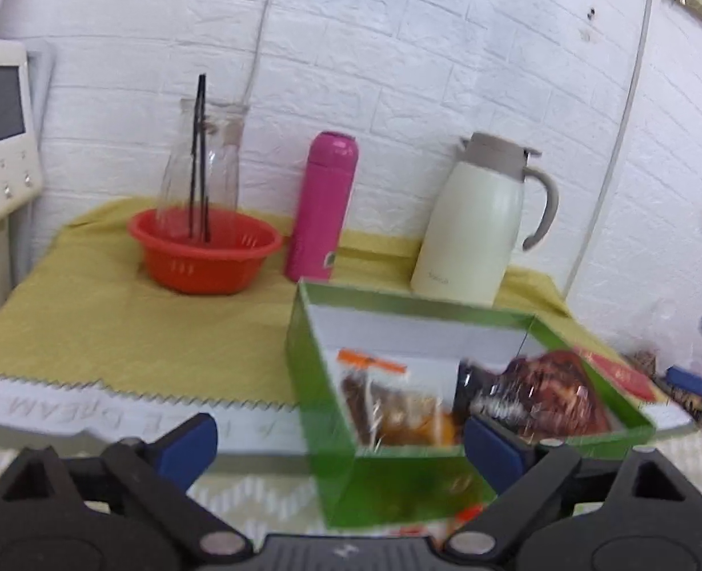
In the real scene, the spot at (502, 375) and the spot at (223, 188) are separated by 34 centimetres, point to point.
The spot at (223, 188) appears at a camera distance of 45 centimetres.
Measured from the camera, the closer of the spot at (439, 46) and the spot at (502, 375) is the spot at (502, 375).
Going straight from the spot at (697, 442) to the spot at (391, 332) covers 45 centimetres.
